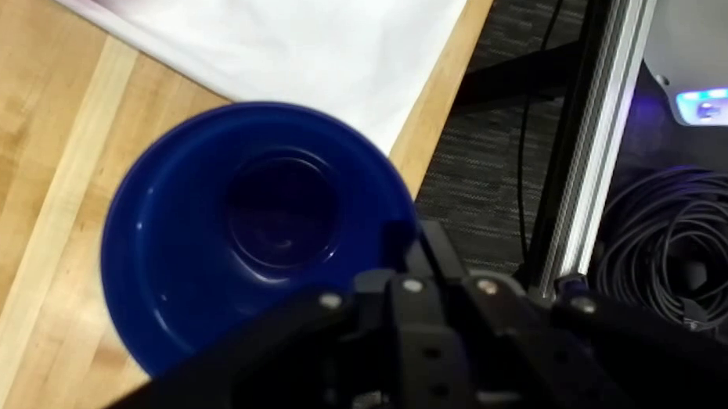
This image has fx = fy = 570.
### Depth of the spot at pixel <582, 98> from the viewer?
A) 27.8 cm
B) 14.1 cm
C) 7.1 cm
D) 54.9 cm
D) 54.9 cm

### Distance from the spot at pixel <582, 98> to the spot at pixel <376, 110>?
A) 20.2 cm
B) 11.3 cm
A) 20.2 cm

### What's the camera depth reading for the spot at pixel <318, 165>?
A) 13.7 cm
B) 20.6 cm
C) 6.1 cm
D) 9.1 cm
B) 20.6 cm

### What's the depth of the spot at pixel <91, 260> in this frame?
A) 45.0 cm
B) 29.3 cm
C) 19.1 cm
A) 45.0 cm

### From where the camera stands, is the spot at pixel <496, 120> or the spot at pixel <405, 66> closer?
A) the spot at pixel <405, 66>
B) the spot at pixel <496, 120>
A) the spot at pixel <405, 66>

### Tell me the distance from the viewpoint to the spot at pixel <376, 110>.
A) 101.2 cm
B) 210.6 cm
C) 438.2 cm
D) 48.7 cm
D) 48.7 cm

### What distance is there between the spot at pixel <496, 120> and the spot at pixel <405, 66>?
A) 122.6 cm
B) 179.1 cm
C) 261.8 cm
A) 122.6 cm

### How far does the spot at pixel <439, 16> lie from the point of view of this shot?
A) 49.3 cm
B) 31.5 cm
A) 49.3 cm

